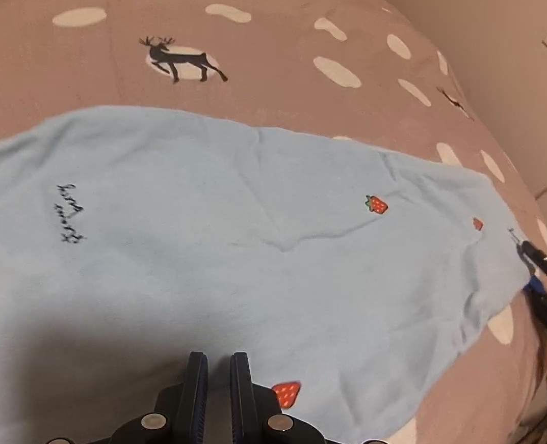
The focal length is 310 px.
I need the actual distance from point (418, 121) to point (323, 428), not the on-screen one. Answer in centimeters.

~39.8 cm

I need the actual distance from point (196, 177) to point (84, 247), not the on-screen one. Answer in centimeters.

~6.6 cm

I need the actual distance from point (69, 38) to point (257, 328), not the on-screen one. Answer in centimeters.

~33.0 cm

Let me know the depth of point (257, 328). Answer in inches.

~5.1 in

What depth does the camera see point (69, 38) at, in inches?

~9.2 in

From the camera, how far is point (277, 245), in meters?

~0.157 m

